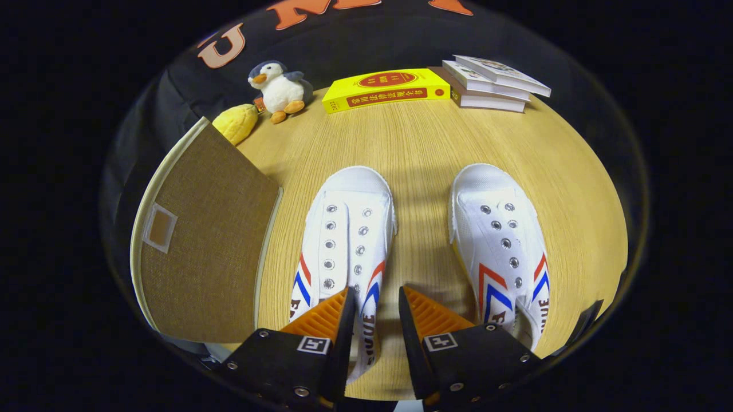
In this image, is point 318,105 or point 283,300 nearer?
point 283,300

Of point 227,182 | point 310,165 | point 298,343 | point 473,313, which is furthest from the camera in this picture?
point 310,165

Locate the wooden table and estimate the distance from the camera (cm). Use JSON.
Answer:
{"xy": [418, 142], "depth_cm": 25.2}

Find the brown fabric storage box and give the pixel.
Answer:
(212, 246)

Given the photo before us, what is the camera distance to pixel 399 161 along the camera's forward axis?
243mm

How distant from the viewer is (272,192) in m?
0.24

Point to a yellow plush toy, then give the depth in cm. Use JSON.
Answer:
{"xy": [235, 122], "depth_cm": 33.6}

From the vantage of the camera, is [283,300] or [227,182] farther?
[283,300]

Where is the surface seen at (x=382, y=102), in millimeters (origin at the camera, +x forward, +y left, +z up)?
(321, -19, 260)

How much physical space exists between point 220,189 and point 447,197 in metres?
0.25

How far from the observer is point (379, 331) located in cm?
15.0

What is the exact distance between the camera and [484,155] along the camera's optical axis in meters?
0.22

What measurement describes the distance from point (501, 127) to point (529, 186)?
14.5 centimetres

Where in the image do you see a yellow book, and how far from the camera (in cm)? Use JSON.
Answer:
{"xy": [385, 90], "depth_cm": 29.3}

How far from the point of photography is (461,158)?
0.22m

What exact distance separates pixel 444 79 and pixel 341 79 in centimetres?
27.2

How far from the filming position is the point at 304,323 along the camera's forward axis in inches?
3.42

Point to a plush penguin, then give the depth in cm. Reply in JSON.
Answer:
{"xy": [279, 88], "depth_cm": 31.2}

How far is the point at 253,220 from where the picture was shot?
203 millimetres

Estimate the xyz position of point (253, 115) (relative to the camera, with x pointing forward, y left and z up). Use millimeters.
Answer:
(381, 338, 318)

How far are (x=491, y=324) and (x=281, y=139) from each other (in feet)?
1.51

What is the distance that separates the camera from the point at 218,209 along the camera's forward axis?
0.485 feet
